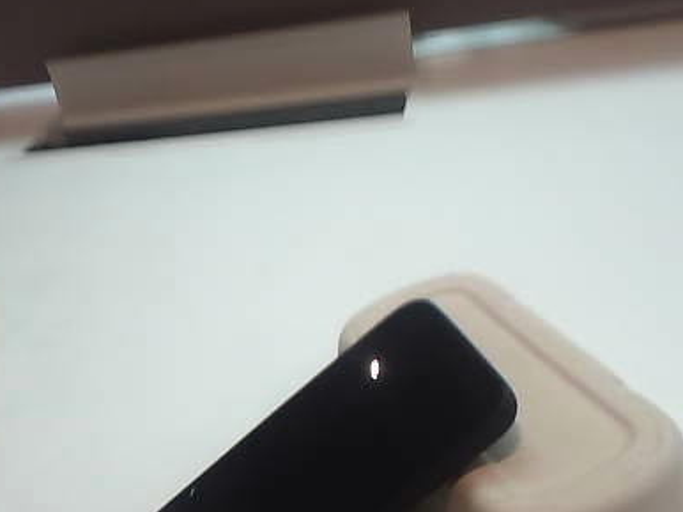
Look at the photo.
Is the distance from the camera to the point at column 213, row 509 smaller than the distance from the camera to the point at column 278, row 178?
yes
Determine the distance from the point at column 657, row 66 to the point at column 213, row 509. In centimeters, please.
52.8 cm
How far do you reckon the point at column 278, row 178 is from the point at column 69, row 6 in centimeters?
33.7 cm
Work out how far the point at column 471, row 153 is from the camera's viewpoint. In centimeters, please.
60.0 cm
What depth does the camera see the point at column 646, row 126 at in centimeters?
58.2 cm
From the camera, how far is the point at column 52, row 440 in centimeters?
41.5 cm
